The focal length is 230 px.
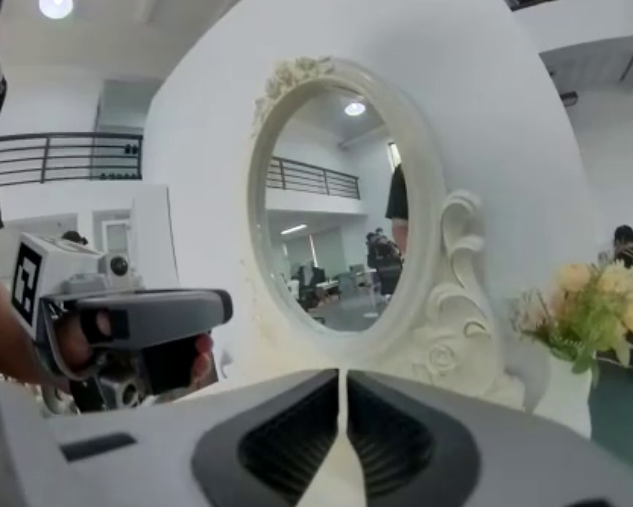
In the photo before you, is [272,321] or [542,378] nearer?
[542,378]

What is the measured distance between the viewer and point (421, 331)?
328 millimetres

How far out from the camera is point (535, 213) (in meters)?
0.224

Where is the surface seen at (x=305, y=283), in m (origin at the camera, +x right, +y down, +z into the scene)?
(-0.028, 0.076, 0.591)

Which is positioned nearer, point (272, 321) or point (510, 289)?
point (510, 289)

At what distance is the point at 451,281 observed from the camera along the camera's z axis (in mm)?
290

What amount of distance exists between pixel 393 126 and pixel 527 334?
1.185 ft

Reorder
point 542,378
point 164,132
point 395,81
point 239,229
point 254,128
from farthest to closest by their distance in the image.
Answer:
point 164,132 > point 239,229 > point 254,128 > point 395,81 > point 542,378

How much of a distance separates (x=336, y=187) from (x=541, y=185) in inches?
15.17

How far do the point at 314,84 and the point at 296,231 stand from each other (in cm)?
35.3

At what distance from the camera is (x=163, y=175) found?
6.012ft

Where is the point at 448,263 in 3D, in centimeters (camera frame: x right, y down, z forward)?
(18.5, 1.3, 29.0)

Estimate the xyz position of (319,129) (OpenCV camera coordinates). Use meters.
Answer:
(0.002, -0.289, 0.504)

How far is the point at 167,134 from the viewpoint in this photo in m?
1.695

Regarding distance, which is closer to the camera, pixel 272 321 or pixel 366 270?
pixel 366 270

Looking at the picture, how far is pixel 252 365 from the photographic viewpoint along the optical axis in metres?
0.759

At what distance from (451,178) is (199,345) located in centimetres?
36.1

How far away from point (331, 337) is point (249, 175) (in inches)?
19.12

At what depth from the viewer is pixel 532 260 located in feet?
0.752

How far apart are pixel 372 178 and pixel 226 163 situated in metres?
0.650

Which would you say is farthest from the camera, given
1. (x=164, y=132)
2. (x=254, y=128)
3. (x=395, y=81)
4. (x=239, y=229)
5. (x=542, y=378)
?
(x=164, y=132)

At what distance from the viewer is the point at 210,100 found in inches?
38.65

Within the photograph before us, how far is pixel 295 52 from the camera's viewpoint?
50.7 centimetres
